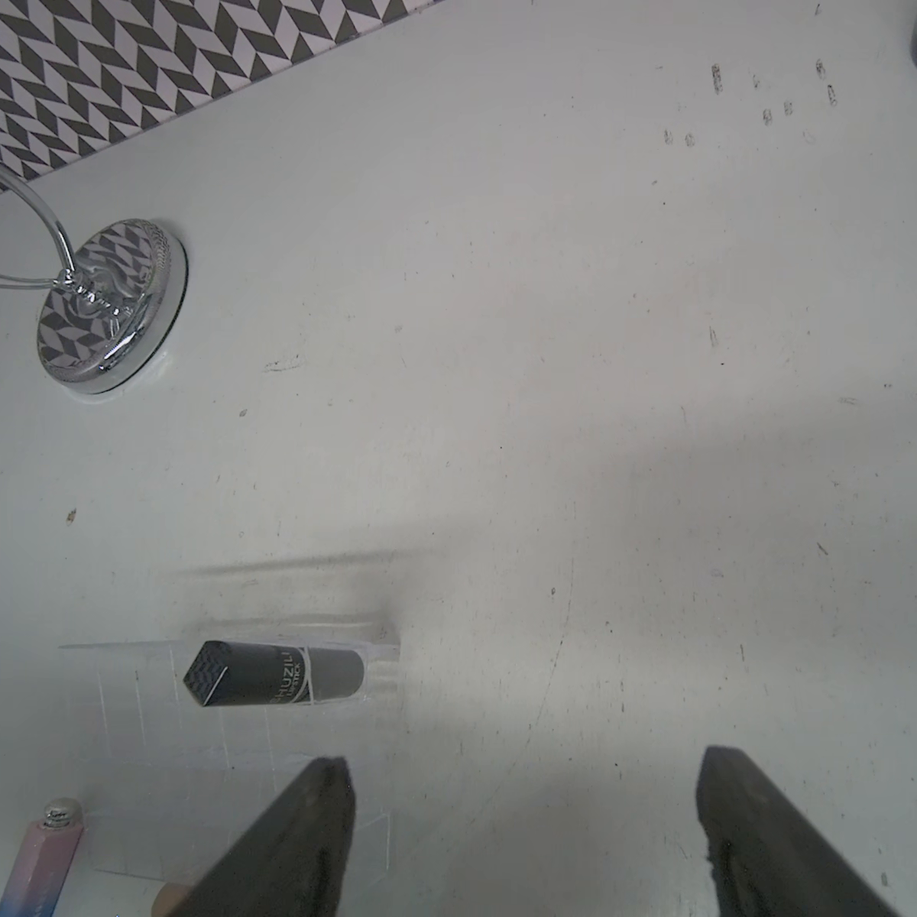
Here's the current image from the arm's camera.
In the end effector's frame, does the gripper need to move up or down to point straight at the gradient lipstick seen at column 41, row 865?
Down

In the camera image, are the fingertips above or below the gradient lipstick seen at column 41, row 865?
Above

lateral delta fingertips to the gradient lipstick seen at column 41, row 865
Left: 25.6 cm

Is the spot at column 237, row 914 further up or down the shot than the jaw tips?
Down

